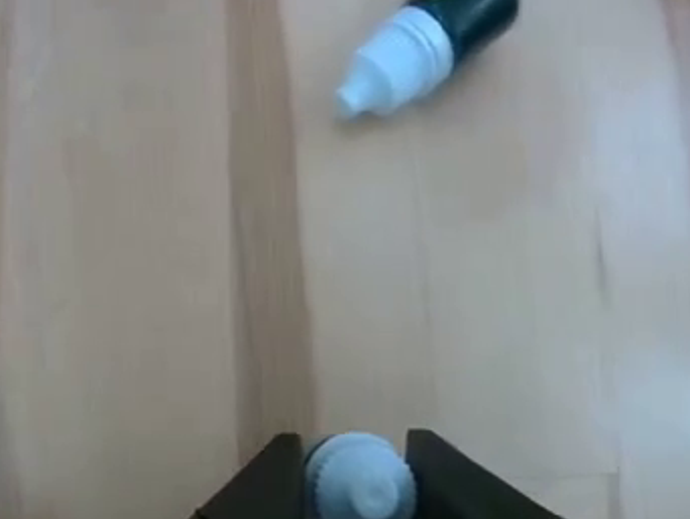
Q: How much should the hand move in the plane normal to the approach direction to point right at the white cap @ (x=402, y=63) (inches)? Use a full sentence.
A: Lining up the fingers on the white cap @ (x=402, y=63) means moving them 0.4 inches to the right and 2.6 inches up.
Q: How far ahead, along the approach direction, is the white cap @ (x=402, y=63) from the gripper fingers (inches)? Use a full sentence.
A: The forward offset of the white cap @ (x=402, y=63) from the gripper's fingertips along the approach axis is 2.0 inches.
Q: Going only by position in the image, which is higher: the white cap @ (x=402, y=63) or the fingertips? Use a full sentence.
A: In the image, the white cap @ (x=402, y=63) appears higher than the fingertips.
